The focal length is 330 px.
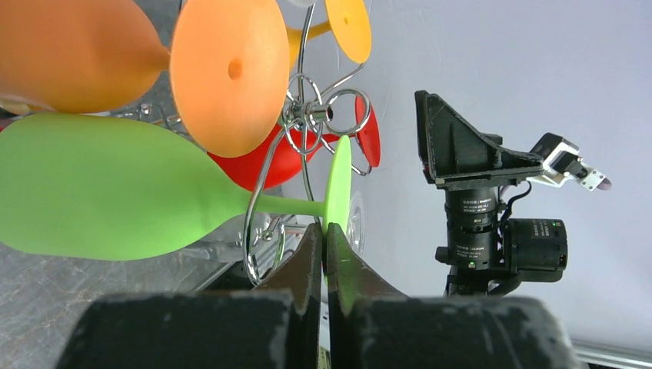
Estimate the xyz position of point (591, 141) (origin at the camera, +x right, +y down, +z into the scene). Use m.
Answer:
(0.476, -0.082, 0.600)

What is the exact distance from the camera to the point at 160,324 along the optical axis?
3.1cm

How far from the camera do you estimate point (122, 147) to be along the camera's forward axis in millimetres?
144

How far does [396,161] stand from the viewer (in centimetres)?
74.7

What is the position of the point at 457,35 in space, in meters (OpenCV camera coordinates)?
(0.240, -0.284, 0.625)

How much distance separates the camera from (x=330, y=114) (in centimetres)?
23.3

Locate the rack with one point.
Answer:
(248, 223)

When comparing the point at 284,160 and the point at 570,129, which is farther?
the point at 570,129

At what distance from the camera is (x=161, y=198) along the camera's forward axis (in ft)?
0.473

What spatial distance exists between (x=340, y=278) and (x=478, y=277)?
0.364 metres

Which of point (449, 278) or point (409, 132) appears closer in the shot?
point (449, 278)

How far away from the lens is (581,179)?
0.336 meters

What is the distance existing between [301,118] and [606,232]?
701 millimetres

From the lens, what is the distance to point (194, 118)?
0.126 meters

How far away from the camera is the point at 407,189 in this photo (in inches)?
29.88

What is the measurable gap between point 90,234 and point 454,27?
66.7 cm

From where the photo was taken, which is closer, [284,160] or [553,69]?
[284,160]

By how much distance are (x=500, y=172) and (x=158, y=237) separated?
0.288m
